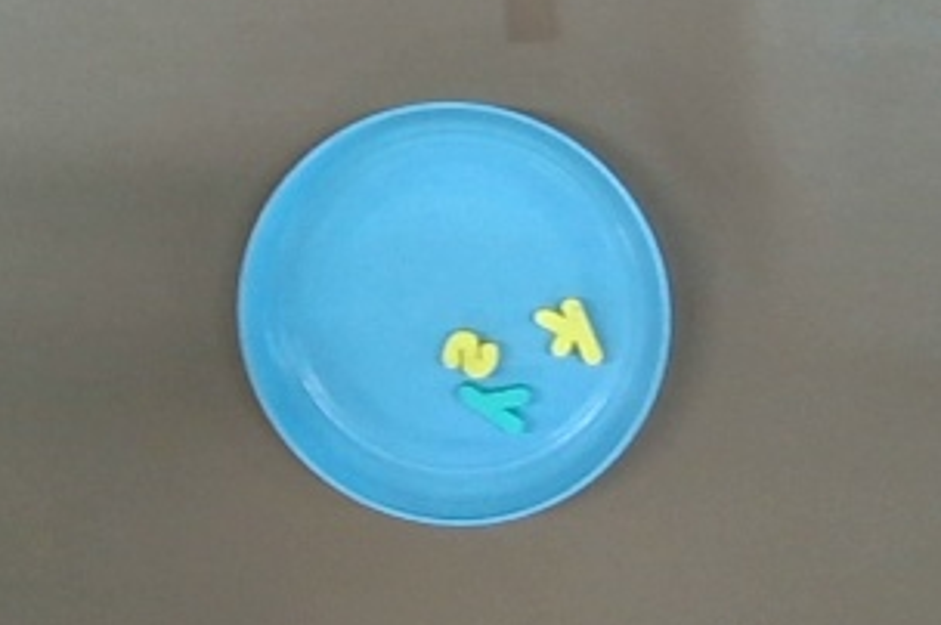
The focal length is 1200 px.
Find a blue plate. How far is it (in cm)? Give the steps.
Position in the image: (437, 221)
Endpoints: (239, 314), (670, 314)
Span in the image = 670 − 239 = 431 px
True span ≈ 19.8 cm
Depth = focal length × true span / span in the image = 1200 × 19.8 / 431 = 55.1 cm
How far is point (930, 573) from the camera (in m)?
0.563
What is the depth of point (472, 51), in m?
0.552
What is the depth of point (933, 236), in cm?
54.2
